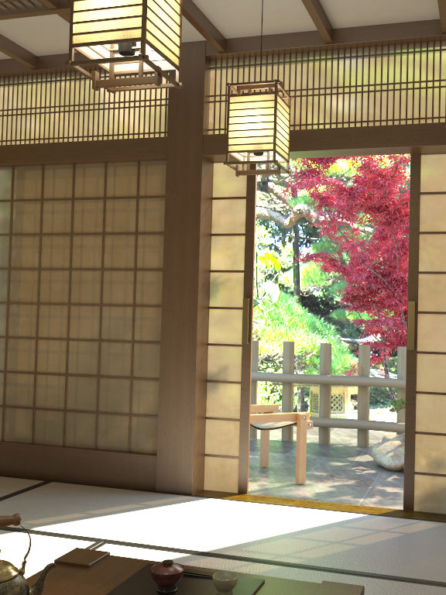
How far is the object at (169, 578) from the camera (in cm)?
203.2
